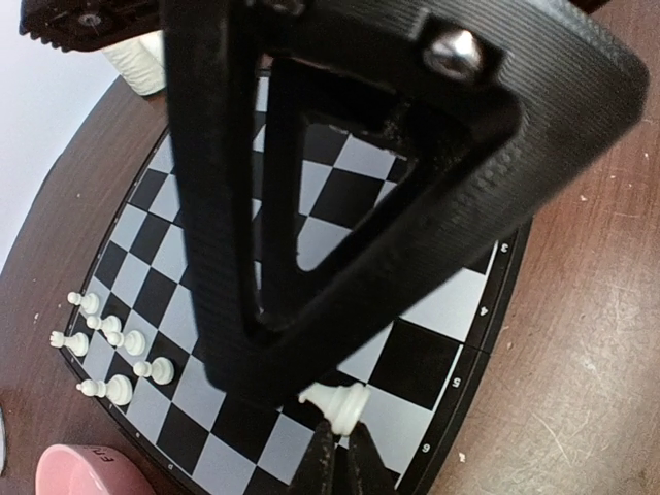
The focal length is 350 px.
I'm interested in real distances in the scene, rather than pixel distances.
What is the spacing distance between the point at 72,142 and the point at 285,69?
453 millimetres

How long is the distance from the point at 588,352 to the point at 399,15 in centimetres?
17.1

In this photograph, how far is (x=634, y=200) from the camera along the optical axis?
148 millimetres

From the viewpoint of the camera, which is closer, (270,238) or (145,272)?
(270,238)

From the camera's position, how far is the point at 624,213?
14.8 cm

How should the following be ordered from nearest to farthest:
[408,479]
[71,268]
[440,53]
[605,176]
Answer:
[440,53]
[408,479]
[605,176]
[71,268]

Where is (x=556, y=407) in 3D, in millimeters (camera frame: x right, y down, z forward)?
(103, 71, 132)

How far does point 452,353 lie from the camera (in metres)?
0.142

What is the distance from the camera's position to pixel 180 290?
0.193 meters

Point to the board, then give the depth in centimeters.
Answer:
(433, 356), 14.4 centimeters

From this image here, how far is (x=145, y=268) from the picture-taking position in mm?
209

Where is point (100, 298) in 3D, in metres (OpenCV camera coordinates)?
(-0.178, 0.031, 0.216)

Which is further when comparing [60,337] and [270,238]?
[60,337]

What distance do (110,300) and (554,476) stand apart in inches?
11.45

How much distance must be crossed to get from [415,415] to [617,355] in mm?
107

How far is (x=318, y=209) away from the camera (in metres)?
0.183

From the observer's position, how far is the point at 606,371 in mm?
128

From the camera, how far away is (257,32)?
3.8 centimetres
